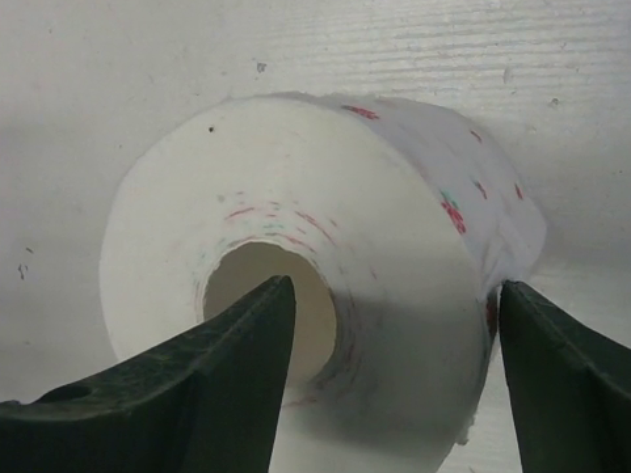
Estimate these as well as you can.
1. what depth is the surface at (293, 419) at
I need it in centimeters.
15.2
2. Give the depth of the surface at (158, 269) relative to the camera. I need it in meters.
0.162
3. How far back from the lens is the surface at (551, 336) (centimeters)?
9.6
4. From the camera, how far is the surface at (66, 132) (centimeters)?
32.6
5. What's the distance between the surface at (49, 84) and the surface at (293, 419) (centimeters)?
25.4
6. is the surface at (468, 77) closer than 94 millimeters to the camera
no
